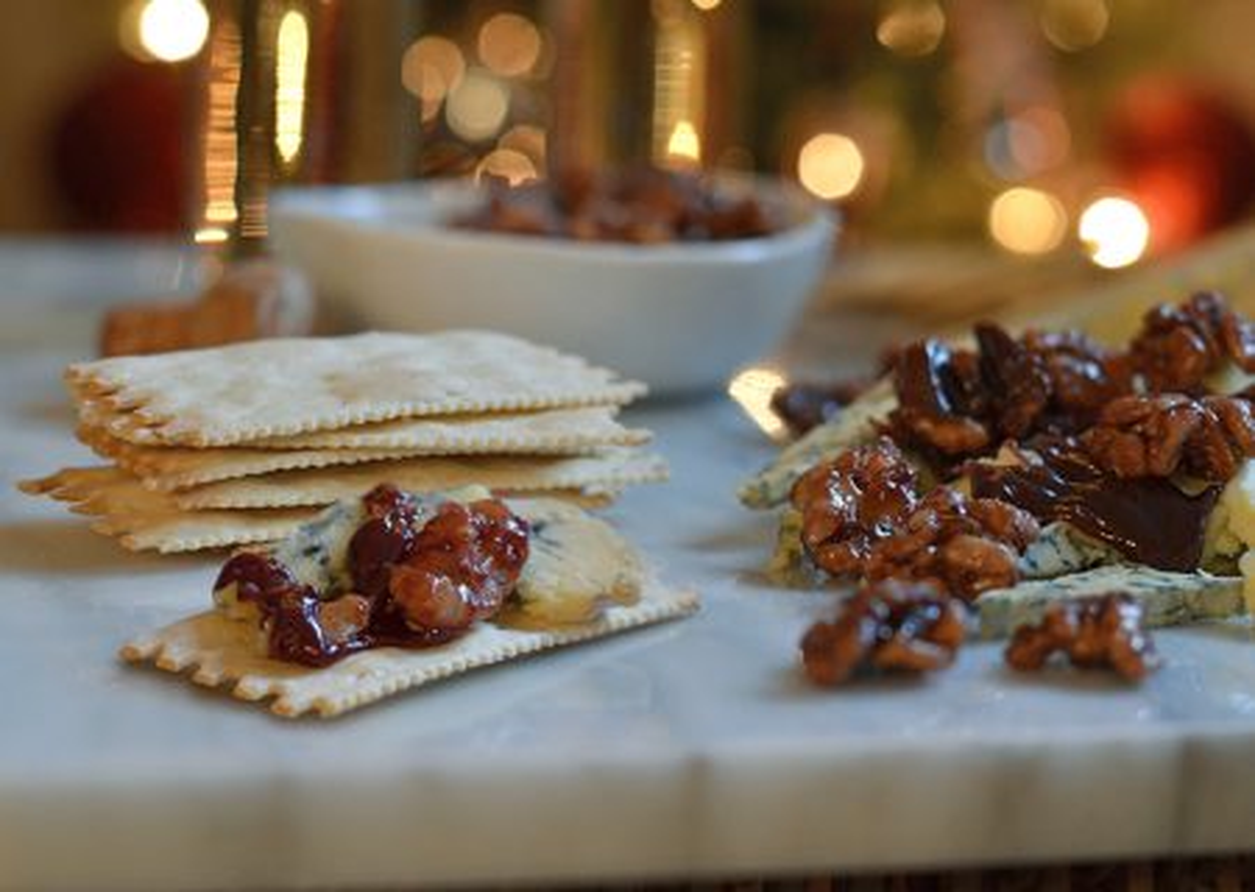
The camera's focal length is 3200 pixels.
What would a ruler say the glazed walnut at column 907, row 525 is, lengthwise, in inches? Number only.
1.2

Along its longest axis, how long is the square cracker at column 182, row 525, in inches? Number only.
3.0

Give me the direct distance from the square cracker at column 182, row 525 to the shiny glazed nut at column 955, row 544. Answer in inches. Number only.
3.9

Depth comparison between the blue cheese wedge at column 1114, row 578 and the white ceramic bowl: which is farther?
white ceramic bowl

